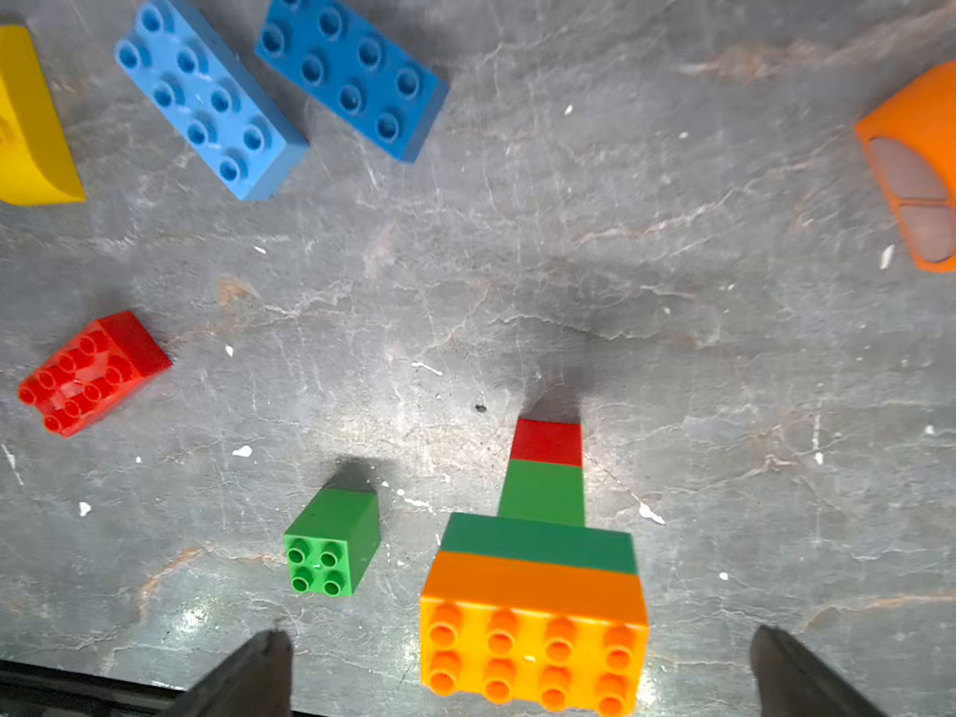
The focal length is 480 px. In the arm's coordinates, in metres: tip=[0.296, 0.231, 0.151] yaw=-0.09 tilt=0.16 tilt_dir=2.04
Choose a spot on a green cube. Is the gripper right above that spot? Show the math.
Green cube: at (544, 490)
Spot straight below the gripper: (552, 393)
Offset right in the picture ≈ -0.001 m
Offset up in the picture ≈ -0.016 m
Picture right, in the arm's axes = (cos(yaw), sin(yaw)) = (cos(-0.09), sin(-0.09)) = (0.996, -0.090)
Picture up, in the arm's axes = (-sin(yaw), cos(yaw)) = (0.090, 0.996)
Move = offset right * picture right + offset up * picture up = -0.001 * (0.996, -0.090) + (-0.016) * (0.090, 0.996) = (-0.002, -0.016) m
New position = tip + move = (0.296, 0.231) + (-0.002, -0.016) = (0.294, 0.215) m
Distance to move = sqrt((-0.002)^2 + (-0.016)^2) = 0.016 m
Lined up (within 0.02 m)? 0.016 < 0.02, so yes
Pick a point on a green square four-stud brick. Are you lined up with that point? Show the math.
Green square four-stud brick: at (332, 540)
Spot straight below the gripper: (552, 393)
Offset right in the picture ≈ -0.101 m
Offset up in the picture ≈ -0.060 m
Picture right, in the arm's axes = (cos(yaw), sin(yaw)) = (cos(-0.09), sin(-0.09)) = (0.996, -0.090)
Picture up, in the arm's axes = (-sin(yaw), cos(yaw)) = (0.090, 0.996)
Move = offset right * picture right + offset up * picture up = -0.101 * (0.996, -0.090) + (-0.060) * (0.090, 0.996) = (-0.106, -0.051) m
New position = tip + move = (0.296, 0.231) + (-0.106, -0.051) = (0.190, 0.180) m
Distance to move = sqrt((-0.106)^2 + (-0.051)^2) = 0.118 m
Lined up (within 0.02 m)? 0.118 >= 0.02, so no
